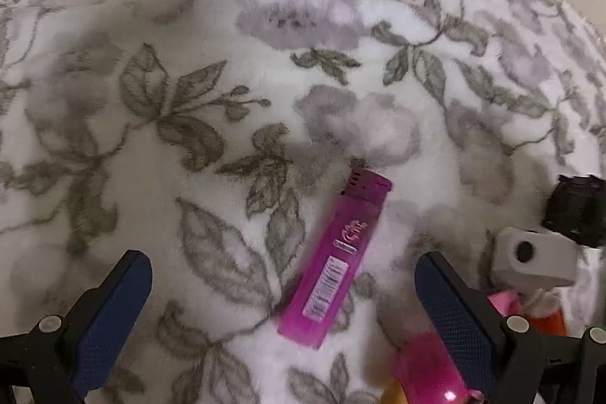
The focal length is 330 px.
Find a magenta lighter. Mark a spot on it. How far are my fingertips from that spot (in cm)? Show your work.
Where the fingertips would meet: pixel (280, 248), depth ≈ 13.1 cm
Magenta lighter: pixel (308, 318), depth ≈ 12.3 cm
Ahead = object depth − fingertip depth = 12.3 − 13.1 = -0.8 cm
Right of the fingertips ≈ 1.1 cm
Down from the fingertips ≈ 2.8 cm
Total distance = √(ahead² + right² + down²) = √((-0.8)² + 1.1² + 2.8²) = 3.1 cm
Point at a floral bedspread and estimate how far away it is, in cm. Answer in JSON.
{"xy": [157, 51], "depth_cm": 16.5}
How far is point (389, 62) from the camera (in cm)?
18.1
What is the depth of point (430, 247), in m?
0.149
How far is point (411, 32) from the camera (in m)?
0.188
